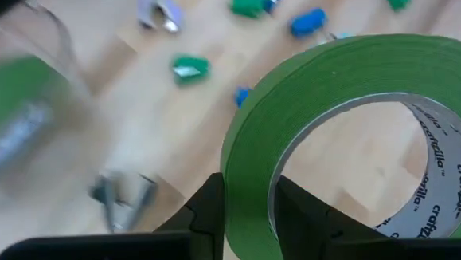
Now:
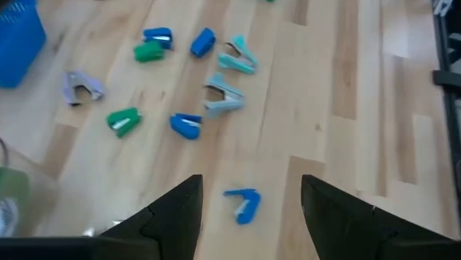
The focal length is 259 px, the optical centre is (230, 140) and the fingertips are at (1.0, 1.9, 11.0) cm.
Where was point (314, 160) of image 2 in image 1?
[359, 203]
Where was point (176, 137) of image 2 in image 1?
[235, 111]
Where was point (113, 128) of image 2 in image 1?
[174, 70]
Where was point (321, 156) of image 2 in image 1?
[370, 203]
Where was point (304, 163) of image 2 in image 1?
[349, 202]
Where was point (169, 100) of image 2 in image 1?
[244, 69]
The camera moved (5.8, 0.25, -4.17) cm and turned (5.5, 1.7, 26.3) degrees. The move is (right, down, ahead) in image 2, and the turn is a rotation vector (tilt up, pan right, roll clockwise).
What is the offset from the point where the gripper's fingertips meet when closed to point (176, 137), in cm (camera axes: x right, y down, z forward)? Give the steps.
In image 1: (235, 111)
Lens distortion: small
With the camera's turn undone = (235, 111) rotated by (-5.5, -1.7, -26.3) degrees = (220, 138)
Shift in x = 220 - 176 = 44 px
Pixels from centre = 220 - 230 = -10 px
Depth = (focal length * move right - pixels from centre * move ahead) / shift = (259 * 5.8 - (-10) * (-4.17)) / 44 = (1502.2 - 41.7) / 44 = 1460.5 / 44 = 33.2 cm
Right of the camera = (x - centre x) * depth / focal length = (176 - 230) * 33.2 / 259 = -6.9 cm
Down from the camera = (y - centre y) * depth / focal length = (137 - 140) * 33.2 / 259 = -0.4 cm
Offset = (right, down, depth) - fingertips = (-6.9, -0.4, 33.2) - (1.0, 1.9, 11.0) = (-7.9, -2.3, 22.2) cm
If I closed now, would that point be between the fingertips? no
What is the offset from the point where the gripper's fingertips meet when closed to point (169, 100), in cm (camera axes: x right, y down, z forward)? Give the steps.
In image 1: (244, 69)
Lens distortion: small
With the camera's turn undone = (244, 69) rotated by (-5.5, -1.7, -26.3) degrees = (210, 97)
Shift in x = 210 - 169 = 41 px
Pixels from centre = 210 - 230 = -20 px
Depth = (focal length * move right - pixels from centre * move ahead) / shift = (259 * 5.8 - (-20) * (-4.17)) / 41 = (1502.2 - 83.4) / 41 = 1418.8 / 41 = 34.6 cm
Right of the camera = (x - centre x) * depth / focal length = (169 - 230) * 34.6 / 259 = -8.1 cm
Down from the camera = (y - centre y) * depth / focal length = (100 - 140) * 34.6 / 259 = -5.3 cm
Offset = (right, down, depth) - fingertips = (-8.1, -5.3, 34.6) - (1.0, 1.9, 11.0) = (-9.1, -7.2, 23.6) cm
If I closed now, would that point be between the fingertips? no
